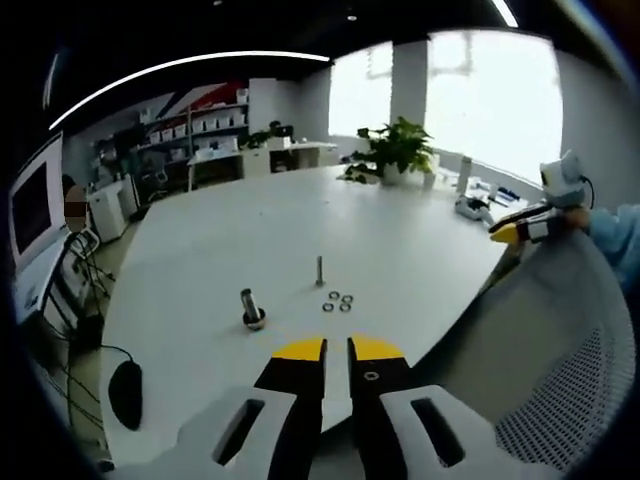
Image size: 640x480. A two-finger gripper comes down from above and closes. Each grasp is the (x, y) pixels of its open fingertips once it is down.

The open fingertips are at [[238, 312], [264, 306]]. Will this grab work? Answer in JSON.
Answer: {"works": true}

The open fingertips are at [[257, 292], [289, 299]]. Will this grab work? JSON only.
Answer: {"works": false, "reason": "misses"}

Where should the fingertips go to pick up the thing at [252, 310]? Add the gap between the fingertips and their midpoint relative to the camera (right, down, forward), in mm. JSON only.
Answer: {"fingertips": [[238, 311], [263, 303]], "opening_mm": 40, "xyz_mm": [-119, 93, 278]}

